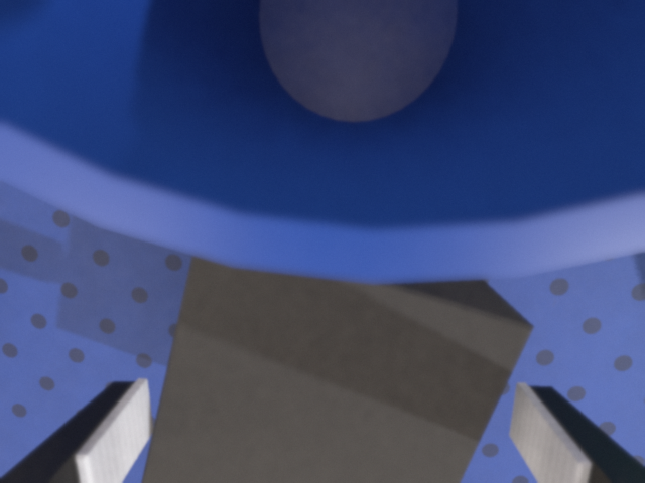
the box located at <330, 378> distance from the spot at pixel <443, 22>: 4.1 inches
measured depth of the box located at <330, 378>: 3.4 inches
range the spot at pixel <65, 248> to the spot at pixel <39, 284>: 0.7 inches
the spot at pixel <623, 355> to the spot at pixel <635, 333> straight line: 0.4 inches
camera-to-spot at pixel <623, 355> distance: 5.3 inches
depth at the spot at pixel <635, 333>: 5.2 inches
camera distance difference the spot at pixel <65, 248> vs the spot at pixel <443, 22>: 1.1 inches
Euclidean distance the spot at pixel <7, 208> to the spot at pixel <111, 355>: 2.6 inches
